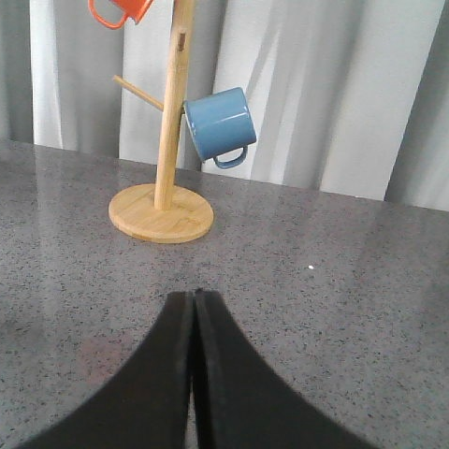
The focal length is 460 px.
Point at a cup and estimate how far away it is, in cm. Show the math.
Pixel: (219, 119)
Opposite edges: (193, 138), (252, 122)
Apparent span = sqrt((252 - 193)^2 + (138 - 122)^2) = 61 px
Physical span: about 6.7 cm
Depth = focal length * physical span / apparent span = 460 * 6.7 / 61 = 50.5 cm
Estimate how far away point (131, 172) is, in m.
0.669
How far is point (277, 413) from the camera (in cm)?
6.5
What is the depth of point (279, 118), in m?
0.656
